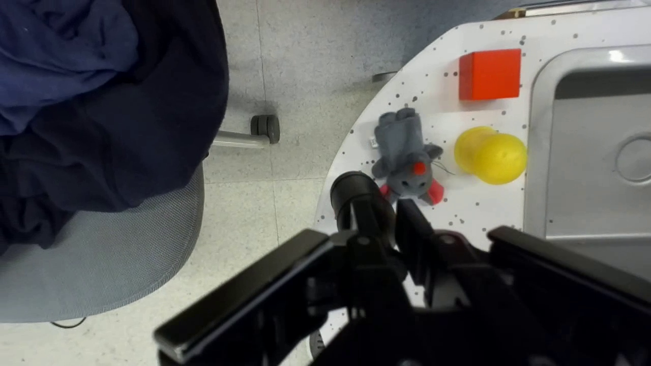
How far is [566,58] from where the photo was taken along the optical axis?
9.70 inches

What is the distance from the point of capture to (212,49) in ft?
1.127

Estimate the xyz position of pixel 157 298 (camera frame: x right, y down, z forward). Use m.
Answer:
(-0.411, 0.282, 0.918)

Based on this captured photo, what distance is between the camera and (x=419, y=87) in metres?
0.260

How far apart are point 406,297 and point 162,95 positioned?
11.07 inches

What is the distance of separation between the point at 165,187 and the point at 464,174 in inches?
9.99

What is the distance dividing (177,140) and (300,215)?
550 millimetres

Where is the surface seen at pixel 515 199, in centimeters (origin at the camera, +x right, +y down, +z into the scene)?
(13.9, 1.2, 27.1)

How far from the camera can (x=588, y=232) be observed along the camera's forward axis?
33.7 cm

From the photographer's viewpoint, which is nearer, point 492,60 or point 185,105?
point 492,60

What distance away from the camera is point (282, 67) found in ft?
2.597

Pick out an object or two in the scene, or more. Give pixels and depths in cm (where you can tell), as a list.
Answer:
- black bottle [351,189]
- red block [491,74]: 22.7 cm
- grey mouse toy [404,147]: 24.6 cm

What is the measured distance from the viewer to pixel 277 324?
0.324 ft

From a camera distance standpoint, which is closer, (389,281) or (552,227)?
(389,281)

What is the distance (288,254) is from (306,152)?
71.8 cm

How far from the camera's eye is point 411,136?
244 millimetres

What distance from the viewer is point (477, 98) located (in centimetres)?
23.1
